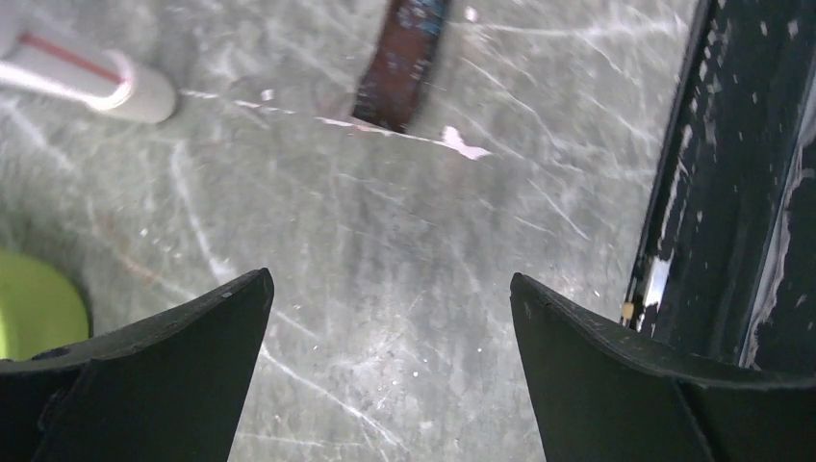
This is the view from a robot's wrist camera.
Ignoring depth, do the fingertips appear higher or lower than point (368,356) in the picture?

higher

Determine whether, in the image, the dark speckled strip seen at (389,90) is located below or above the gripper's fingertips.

above

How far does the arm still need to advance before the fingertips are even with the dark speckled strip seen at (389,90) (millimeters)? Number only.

130

